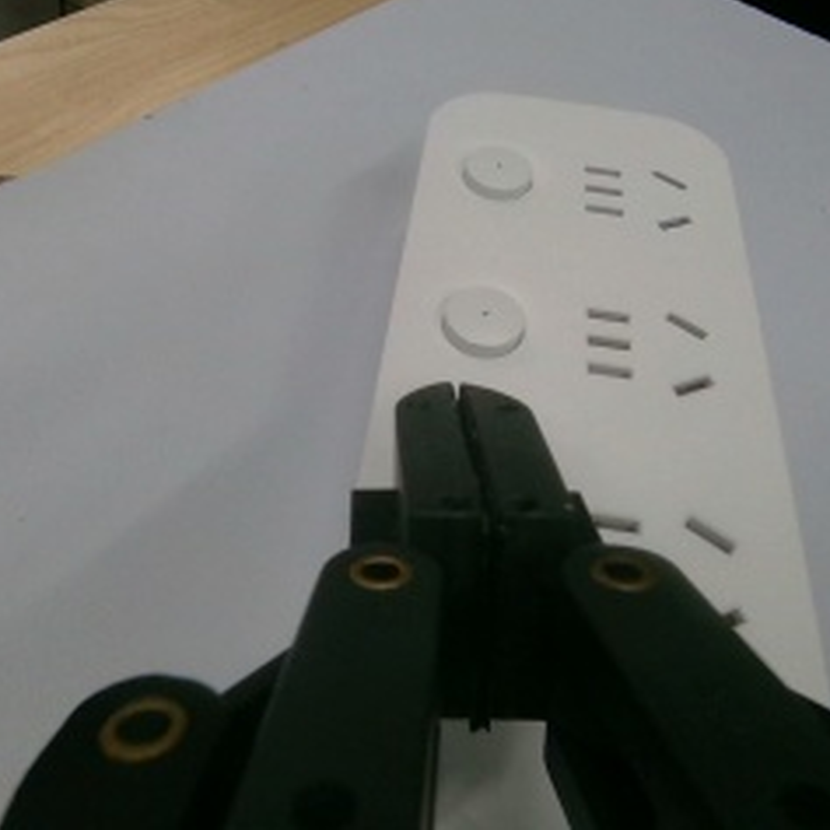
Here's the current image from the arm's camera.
Q1. Report x, y, z in cm for the round button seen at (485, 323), relative to the camera, with axes x right, y down, z forward.
A1. (1.8, -1.5, 13.0)

Q2. Please state where the white power strip is relative to the camera as three numbers (x, y, z) in cm, using axes x right, y down, z forward.
A2. (3.6, -2.1, 13.8)

